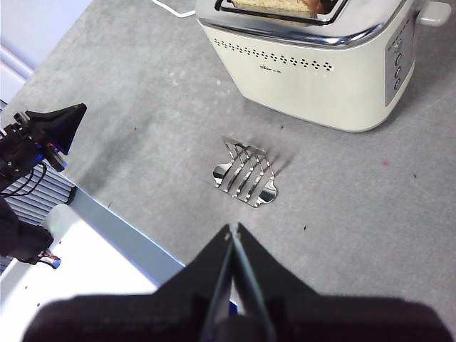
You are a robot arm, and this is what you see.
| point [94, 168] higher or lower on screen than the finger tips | Higher |
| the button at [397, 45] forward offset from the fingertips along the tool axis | 10.1 inches |
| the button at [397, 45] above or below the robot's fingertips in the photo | Above |
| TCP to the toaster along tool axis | 9.8 inches |
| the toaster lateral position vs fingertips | Right 4.1 inches |
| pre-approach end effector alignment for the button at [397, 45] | Right 6.8 inches / up 2.8 inches |
